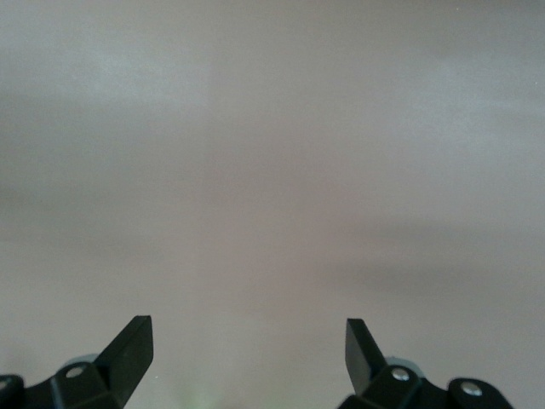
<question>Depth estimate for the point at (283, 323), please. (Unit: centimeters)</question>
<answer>60.6 cm</answer>
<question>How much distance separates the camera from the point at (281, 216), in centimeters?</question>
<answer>56.2 cm</answer>
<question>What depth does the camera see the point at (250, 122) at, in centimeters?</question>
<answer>53.0 cm</answer>
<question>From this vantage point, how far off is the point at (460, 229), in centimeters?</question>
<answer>56.4 cm</answer>
